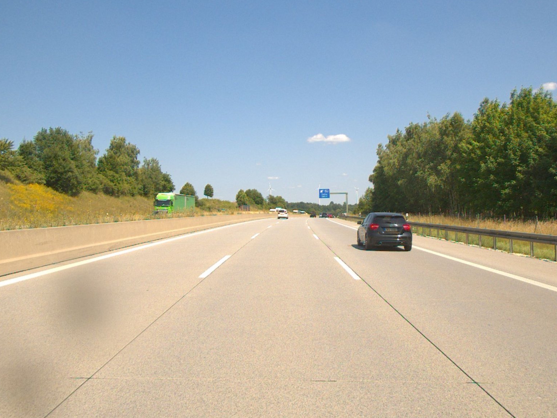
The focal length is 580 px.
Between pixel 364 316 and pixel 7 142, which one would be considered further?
pixel 7 142

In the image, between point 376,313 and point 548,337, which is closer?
point 548,337

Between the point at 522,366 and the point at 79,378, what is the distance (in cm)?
426

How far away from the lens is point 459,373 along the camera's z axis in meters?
5.53

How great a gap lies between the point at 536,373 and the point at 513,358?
22.1 inches

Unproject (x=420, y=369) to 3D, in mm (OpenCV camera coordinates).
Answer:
(1367, 1467, 5591)

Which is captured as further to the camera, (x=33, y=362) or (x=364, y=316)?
(x=364, y=316)

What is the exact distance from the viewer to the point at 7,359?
5969 millimetres

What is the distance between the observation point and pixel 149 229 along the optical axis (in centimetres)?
2640

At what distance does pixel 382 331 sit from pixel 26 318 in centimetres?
483

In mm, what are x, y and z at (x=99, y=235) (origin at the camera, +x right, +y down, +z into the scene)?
(-5925, 834, 19573)

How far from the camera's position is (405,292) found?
10.9m

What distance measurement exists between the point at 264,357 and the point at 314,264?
10.4 meters

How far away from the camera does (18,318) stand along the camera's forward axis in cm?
803

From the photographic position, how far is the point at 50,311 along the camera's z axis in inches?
341

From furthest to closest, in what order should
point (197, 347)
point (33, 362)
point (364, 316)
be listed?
point (364, 316) > point (197, 347) > point (33, 362)

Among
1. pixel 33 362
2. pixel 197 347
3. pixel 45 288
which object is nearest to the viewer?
pixel 33 362

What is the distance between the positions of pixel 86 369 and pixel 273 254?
560 inches

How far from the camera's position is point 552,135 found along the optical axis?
4109 cm

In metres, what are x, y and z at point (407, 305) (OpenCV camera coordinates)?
(2.10, 1.50, 9.46)

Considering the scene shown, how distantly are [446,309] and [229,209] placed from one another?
5419 centimetres

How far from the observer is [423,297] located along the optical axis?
33.8 ft

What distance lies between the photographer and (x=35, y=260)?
1436 centimetres
